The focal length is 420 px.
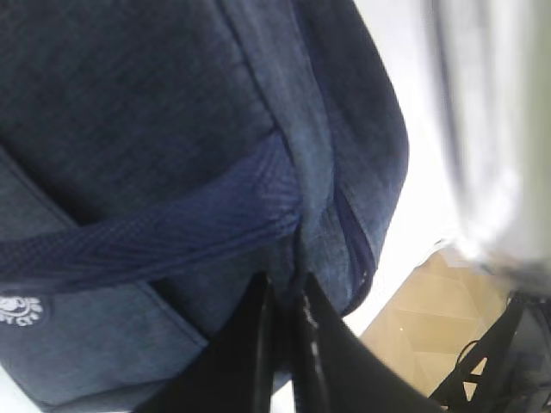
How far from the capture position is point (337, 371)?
7.2 centimetres

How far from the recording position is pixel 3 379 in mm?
172

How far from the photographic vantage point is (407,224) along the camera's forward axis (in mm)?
425

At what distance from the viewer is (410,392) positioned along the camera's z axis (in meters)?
0.065

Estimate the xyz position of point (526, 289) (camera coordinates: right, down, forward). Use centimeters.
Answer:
(33.3, 12.9, 56.7)

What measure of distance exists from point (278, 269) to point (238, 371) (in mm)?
40

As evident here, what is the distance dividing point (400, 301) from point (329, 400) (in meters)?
1.542

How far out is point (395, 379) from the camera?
70mm

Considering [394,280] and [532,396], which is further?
[532,396]

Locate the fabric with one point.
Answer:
(284, 301)

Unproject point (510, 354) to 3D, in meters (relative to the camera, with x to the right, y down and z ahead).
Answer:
(0.298, 0.206, 0.543)

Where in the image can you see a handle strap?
[173, 227]

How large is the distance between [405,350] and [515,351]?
1017mm

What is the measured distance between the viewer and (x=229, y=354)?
0.253 feet

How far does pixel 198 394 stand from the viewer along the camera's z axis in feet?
0.211

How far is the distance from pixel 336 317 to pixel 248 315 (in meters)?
0.019

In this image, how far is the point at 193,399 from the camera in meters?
0.063

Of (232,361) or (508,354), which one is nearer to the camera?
(232,361)

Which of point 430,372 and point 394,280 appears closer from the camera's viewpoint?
point 394,280
